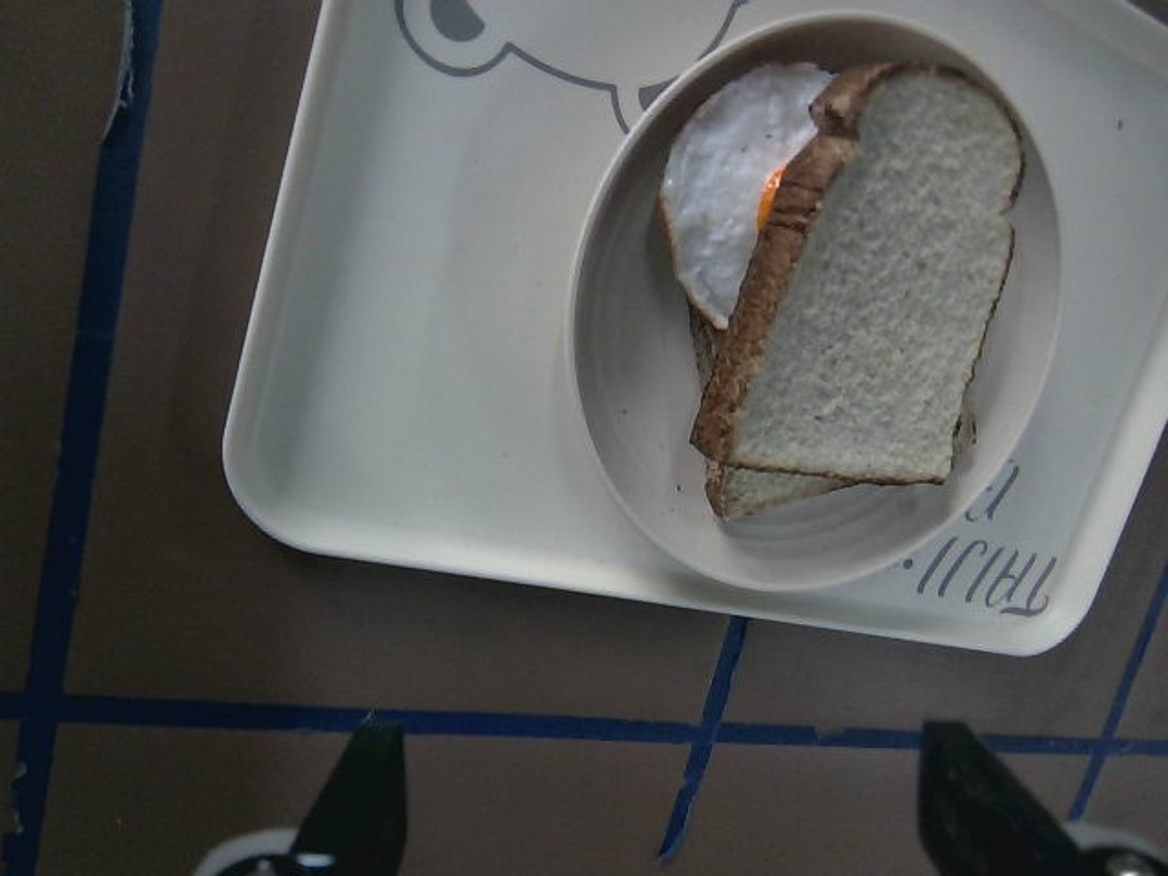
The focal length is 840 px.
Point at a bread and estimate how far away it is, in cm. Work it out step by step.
Location: (878, 269)
Edges: (814, 475), (930, 66)
Size in the image = √((930 − 814)² + (475 − 66)²) = 425 px
Actual size ≈ 12.9 cm
Depth = focal length × actual size ÷ size in the image = 840 × 12.9 ÷ 425 = 25.5 cm
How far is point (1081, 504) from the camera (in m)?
0.40
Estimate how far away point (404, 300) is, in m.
0.28
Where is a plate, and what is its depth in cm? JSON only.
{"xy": [630, 347], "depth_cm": 29.0}
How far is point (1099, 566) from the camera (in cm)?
40.9
